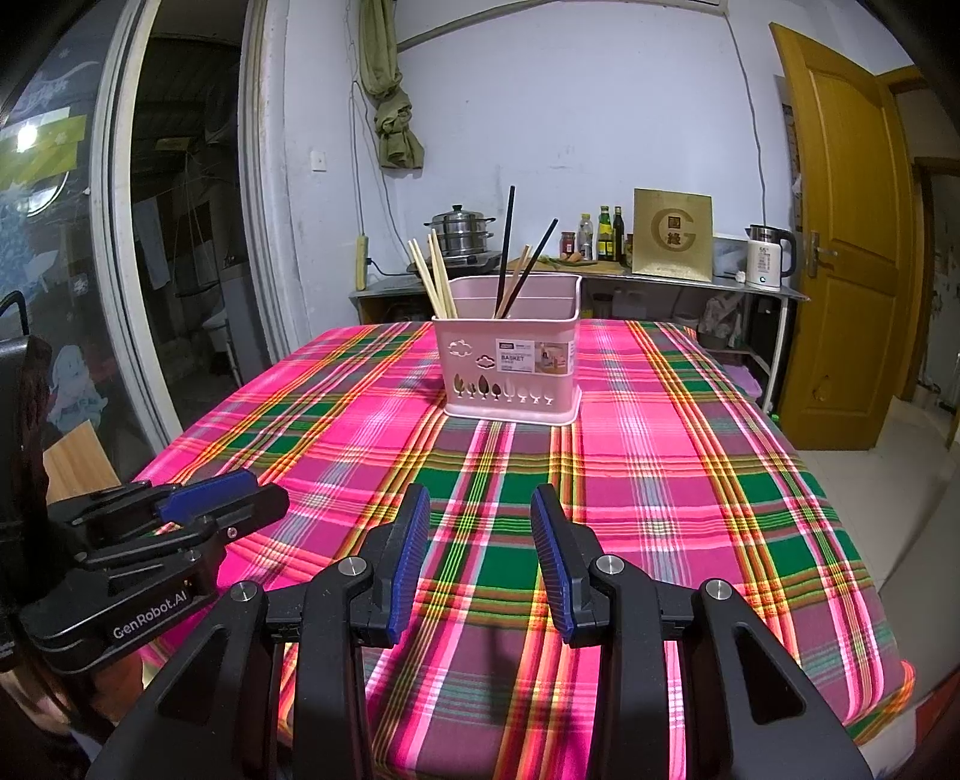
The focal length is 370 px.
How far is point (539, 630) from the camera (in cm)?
17.8
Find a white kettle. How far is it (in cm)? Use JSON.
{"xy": [765, 253], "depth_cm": 92.1}
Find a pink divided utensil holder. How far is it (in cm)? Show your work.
Location: (511, 369)
Edge pixels: (438, 349), (576, 349)
Apparent size = 576 - 438 = 138 px
Real size ~ 14.0 cm
Depth = focal length * real size / apparent size = 370 * 14.0 / 138 = 37.5 cm
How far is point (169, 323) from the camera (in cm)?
224.3
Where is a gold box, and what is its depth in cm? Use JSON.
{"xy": [671, 223], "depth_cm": 101.2}
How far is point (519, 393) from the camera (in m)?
0.375
